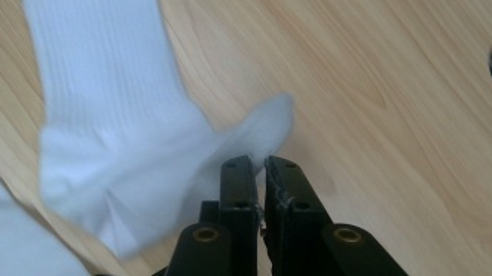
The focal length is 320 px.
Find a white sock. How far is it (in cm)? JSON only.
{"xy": [134, 152], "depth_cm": 17.1}
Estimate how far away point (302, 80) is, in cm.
19.4
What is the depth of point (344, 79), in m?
0.199
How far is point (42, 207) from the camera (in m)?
0.159
